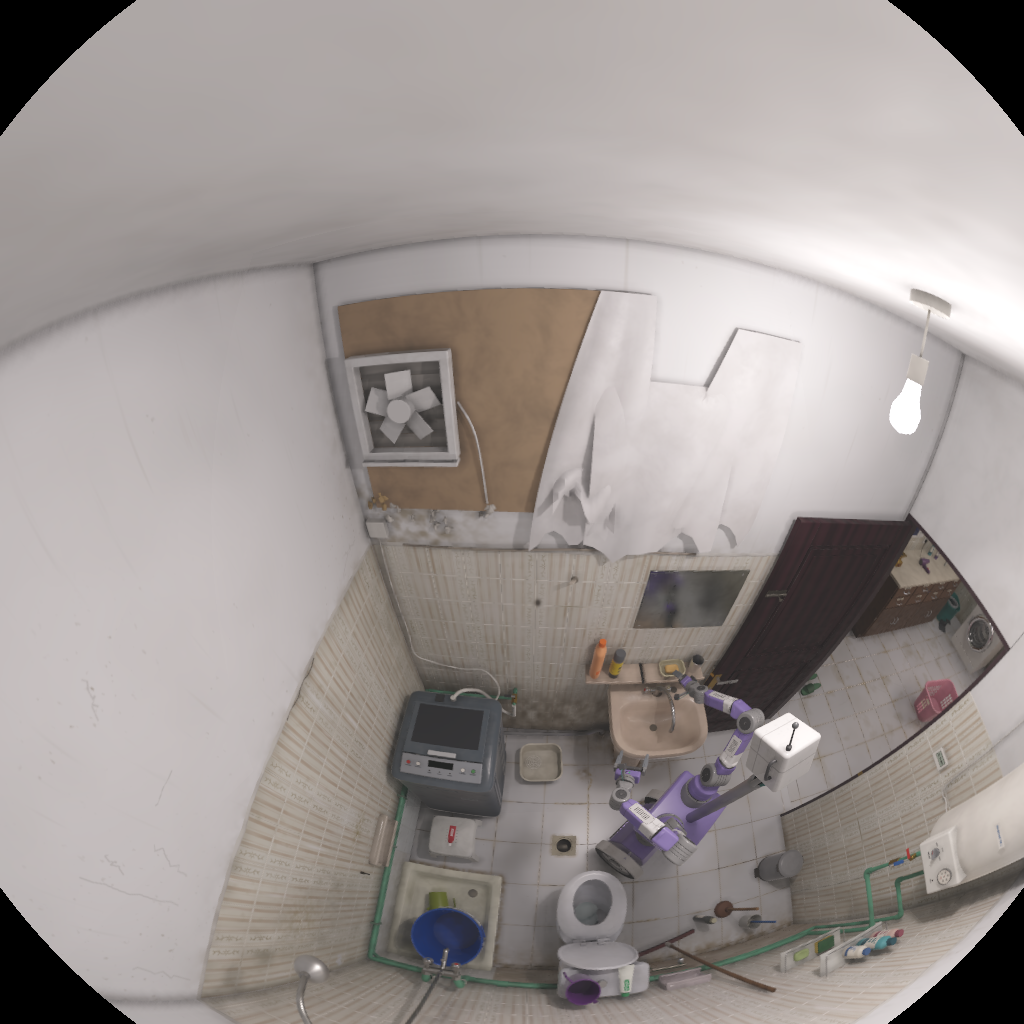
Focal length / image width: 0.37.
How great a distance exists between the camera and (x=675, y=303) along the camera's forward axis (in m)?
0.916

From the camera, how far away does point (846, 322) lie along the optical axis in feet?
2.689

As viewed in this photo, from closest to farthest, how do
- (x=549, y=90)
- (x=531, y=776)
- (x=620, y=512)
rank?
(x=549, y=90) < (x=620, y=512) < (x=531, y=776)

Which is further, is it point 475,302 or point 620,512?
point 620,512

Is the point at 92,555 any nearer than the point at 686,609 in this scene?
Yes

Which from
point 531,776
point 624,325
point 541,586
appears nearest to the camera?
point 624,325

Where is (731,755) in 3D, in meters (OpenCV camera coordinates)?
(0.908, 1.007, 1.176)

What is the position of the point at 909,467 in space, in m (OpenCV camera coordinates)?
(1.807, -0.202, 1.055)

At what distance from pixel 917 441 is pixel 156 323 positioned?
99.27 inches

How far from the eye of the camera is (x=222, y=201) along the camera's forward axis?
18.9cm

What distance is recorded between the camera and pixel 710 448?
1128 mm

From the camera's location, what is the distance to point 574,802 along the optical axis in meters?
2.034

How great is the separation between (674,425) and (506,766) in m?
2.434

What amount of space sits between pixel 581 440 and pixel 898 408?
895 millimetres

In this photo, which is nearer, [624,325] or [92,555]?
[92,555]

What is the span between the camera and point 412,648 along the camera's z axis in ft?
6.360

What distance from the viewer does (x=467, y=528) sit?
1.456 m

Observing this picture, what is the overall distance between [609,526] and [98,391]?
56.87 inches

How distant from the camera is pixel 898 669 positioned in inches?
90.55

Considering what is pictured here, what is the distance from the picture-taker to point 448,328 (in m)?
1.016

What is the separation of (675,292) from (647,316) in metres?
0.120

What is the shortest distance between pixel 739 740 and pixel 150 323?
7.155 ft

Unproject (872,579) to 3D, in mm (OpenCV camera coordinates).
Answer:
(1865, 349, 1334)
